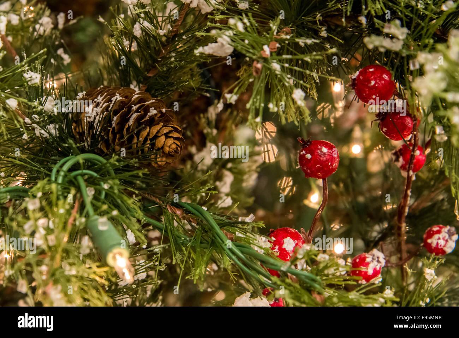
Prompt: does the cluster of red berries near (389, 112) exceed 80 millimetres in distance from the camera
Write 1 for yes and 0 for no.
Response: 1

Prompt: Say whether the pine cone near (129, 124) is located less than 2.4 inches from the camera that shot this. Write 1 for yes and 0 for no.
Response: 0

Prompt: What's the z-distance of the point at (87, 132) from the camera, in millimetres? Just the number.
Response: 150

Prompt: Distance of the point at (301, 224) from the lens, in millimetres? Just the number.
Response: 233

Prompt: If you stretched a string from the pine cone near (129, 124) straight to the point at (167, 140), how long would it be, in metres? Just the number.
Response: 0.016

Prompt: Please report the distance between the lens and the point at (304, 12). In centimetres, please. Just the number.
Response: 14.8

